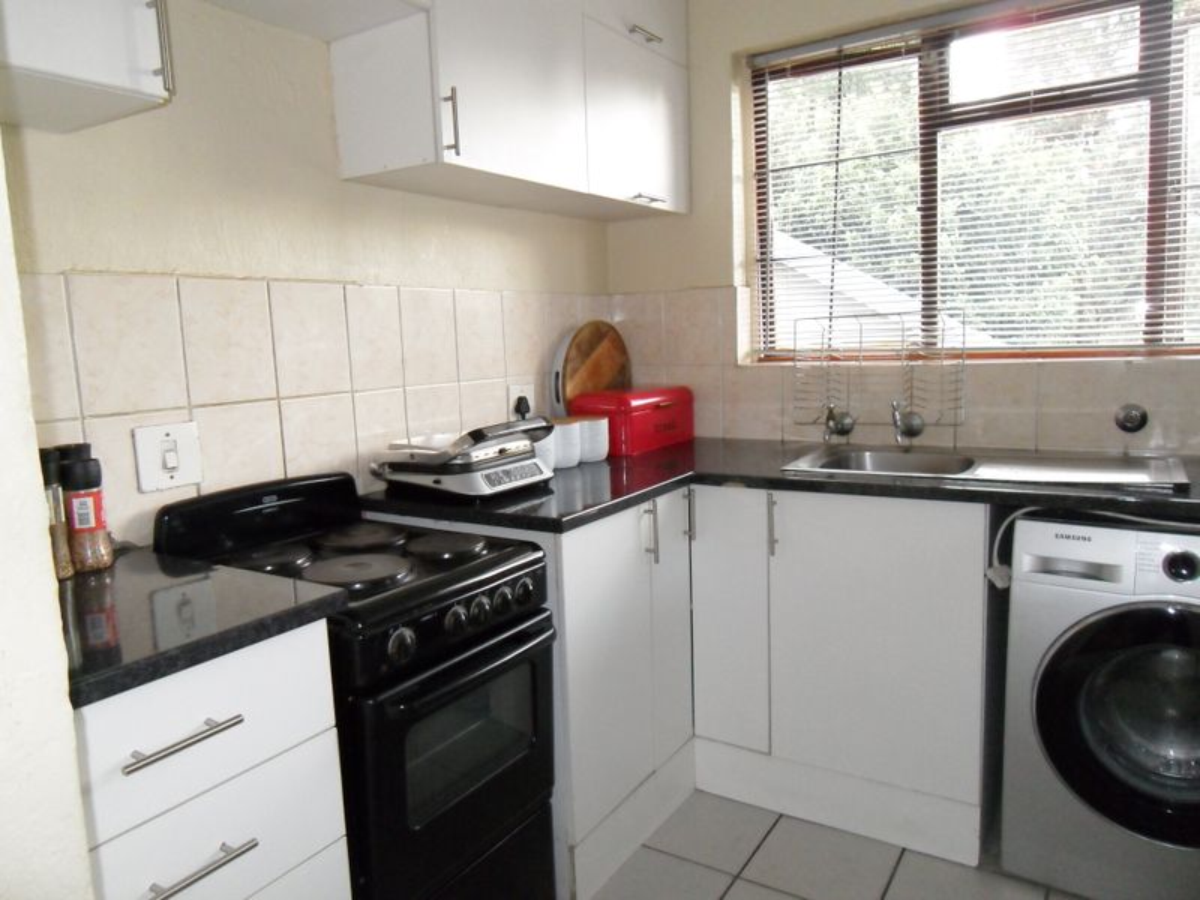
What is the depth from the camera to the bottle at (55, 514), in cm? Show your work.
Edges: (48, 448), (65, 579)
Real span parallel to the image plane ≈ 21.6 cm
Span in the image = √((65 − 48)² + (579 − 448)²) = 132 px
Focal length ≈ 830 px
Depth = focal length × real span ÷ span in the image = 830 × 21.6 ÷ 132 = 135.8 cm
